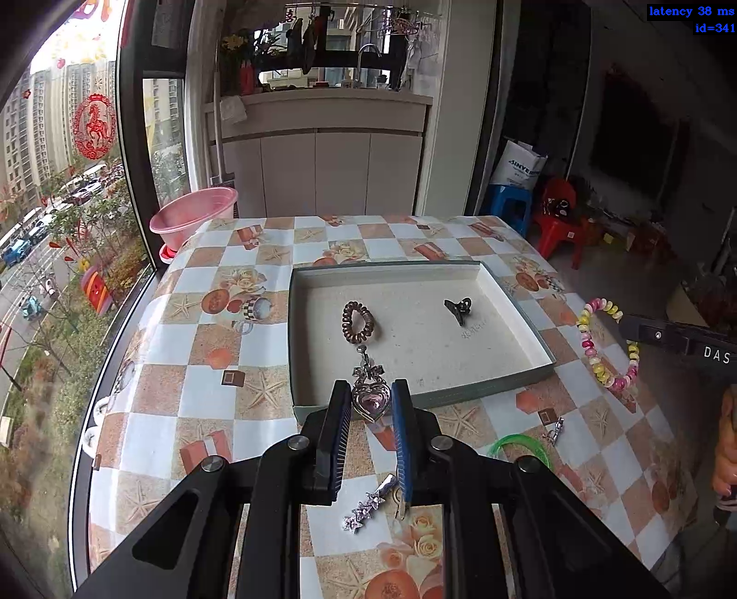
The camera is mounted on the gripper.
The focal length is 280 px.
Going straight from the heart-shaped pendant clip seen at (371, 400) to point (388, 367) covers one hundred seventy-three millimetres.
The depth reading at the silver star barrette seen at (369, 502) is one hundred ninety-four millimetres.
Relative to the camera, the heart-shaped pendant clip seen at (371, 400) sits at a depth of one hundred thirty-one millimetres.
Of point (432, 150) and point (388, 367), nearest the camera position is point (388, 367).
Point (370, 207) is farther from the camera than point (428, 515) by one thousand four hundred two millimetres.
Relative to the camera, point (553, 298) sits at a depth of four hundred twenty-four millimetres.
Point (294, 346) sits two hundred ninety-two millimetres from the camera.
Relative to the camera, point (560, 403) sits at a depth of two hundred seventy-six millimetres.
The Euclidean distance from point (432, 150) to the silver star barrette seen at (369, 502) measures one thousand five hundred fourteen millimetres.
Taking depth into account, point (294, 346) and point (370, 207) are one thousand four hundred sixty-five millimetres apart.
